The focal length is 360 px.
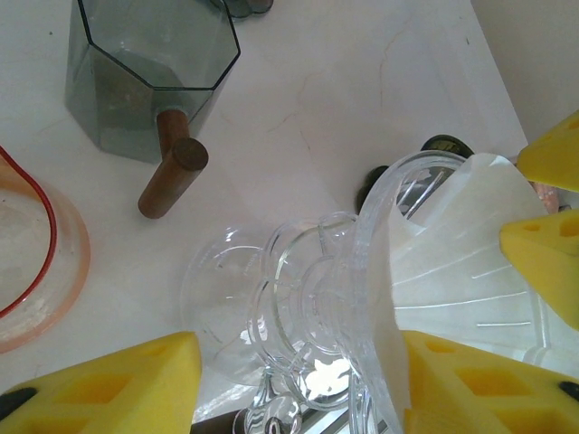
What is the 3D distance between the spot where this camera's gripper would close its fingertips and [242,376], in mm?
191

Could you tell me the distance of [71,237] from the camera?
224 millimetres

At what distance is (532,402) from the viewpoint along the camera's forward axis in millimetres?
58

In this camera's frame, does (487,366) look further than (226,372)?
No

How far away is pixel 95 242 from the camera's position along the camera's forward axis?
0.231 m

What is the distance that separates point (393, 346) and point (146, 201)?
0.592 ft

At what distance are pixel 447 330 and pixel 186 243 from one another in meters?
0.181

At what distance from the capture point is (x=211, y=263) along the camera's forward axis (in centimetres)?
26.8

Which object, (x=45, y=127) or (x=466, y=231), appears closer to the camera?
(x=466, y=231)

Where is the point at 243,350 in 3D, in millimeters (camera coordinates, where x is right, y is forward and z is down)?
(-35, 267, 101)

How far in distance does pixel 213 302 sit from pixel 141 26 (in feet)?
0.670

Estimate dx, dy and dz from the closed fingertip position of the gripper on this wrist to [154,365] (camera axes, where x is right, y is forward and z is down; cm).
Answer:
(-2.9, -2.1, -0.4)

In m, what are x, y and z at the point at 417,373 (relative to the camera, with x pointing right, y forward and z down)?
(0.028, 0.076, 0.034)

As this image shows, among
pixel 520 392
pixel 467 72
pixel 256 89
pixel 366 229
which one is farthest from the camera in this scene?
pixel 467 72

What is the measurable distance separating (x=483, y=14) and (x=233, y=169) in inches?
23.92

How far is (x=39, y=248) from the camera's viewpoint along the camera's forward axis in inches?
8.44

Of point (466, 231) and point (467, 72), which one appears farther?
point (467, 72)

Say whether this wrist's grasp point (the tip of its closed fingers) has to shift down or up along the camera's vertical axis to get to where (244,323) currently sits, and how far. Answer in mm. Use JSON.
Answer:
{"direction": "down", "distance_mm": 47}

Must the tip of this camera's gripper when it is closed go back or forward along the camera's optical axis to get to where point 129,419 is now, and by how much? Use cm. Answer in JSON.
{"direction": "back", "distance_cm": 3.6}

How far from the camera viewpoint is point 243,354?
10.47 inches

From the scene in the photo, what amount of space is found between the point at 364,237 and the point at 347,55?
346 millimetres

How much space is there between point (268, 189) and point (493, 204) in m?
0.194

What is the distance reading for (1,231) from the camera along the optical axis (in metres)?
0.207

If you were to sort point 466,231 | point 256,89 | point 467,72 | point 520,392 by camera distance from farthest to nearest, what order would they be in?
point 467,72, point 256,89, point 466,231, point 520,392

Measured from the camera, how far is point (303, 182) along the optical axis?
328mm

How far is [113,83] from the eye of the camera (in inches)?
7.10

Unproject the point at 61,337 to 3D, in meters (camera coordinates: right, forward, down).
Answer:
(-0.137, 0.211, 0.073)
